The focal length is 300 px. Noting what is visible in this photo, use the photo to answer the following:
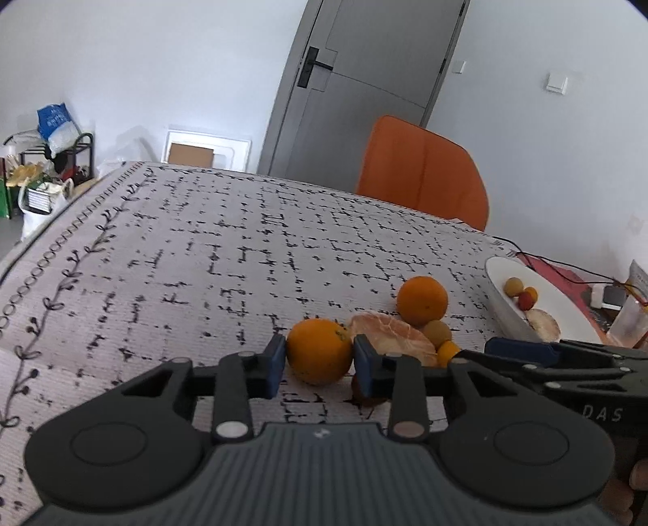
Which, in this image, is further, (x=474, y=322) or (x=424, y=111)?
(x=424, y=111)

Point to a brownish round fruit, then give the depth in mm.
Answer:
[436,333], 210 mm

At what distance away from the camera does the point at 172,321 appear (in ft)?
0.543

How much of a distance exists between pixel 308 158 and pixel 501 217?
106.2 cm

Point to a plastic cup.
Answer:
(628, 322)

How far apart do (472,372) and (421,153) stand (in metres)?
0.813

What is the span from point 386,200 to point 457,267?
388 millimetres

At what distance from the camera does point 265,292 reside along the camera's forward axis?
8.41 inches

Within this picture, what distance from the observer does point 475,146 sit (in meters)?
1.242

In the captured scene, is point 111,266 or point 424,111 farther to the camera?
point 424,111

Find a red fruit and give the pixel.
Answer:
[367, 401]

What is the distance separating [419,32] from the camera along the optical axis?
4.141 feet

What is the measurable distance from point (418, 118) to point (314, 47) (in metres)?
0.748

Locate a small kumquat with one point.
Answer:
(448, 352)

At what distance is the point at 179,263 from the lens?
0.699 ft

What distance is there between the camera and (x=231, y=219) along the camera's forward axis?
0.967 ft

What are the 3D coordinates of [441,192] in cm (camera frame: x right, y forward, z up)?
(35.5, 82.2, 23.1)

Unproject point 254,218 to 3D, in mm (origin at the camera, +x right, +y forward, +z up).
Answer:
(-71, 312, 55)

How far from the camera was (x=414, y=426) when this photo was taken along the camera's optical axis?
0.061 metres

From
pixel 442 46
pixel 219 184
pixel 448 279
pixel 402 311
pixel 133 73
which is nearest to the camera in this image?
pixel 402 311

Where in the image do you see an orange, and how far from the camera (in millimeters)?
(319, 350), 141 millimeters

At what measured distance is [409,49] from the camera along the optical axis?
1326mm
